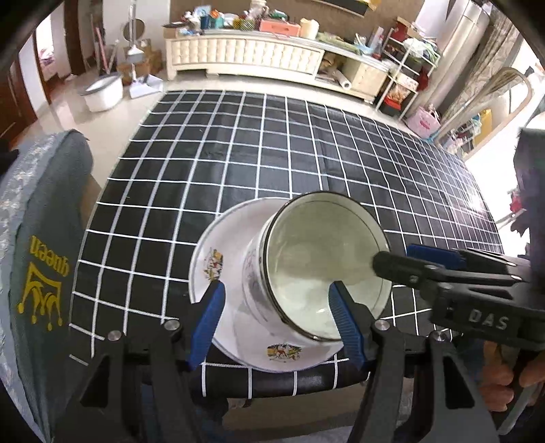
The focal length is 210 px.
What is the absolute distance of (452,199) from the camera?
1.388ft

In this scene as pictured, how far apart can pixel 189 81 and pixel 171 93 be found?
1.15m

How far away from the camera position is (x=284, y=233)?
15.5 cm

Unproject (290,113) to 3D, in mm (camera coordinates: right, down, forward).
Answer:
(34, -255, 413)

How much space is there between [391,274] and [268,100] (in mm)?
460

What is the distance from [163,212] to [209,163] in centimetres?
10.6

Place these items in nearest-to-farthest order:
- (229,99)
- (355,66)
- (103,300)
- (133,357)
(133,357) → (103,300) → (229,99) → (355,66)

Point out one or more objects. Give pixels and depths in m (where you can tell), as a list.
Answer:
- white enamel bowl (320, 259): 0.165 m
- table (307, 143): 0.372 m
- white plate (225, 252): 0.215 m
- grey chair cover (44, 245)

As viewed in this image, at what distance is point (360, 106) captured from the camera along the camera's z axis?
4.704ft

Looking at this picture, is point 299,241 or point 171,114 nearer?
point 299,241

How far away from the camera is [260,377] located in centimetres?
18.7

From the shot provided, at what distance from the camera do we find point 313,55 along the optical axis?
112.3 cm

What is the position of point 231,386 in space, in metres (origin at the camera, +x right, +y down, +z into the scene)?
(-0.047, 0.172, 0.176)

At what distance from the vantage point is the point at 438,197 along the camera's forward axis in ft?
1.33

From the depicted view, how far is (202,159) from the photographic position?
30.8 cm

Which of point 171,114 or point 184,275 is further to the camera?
point 171,114

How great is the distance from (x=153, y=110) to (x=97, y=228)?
290 mm

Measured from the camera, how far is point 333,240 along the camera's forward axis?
0.547 ft
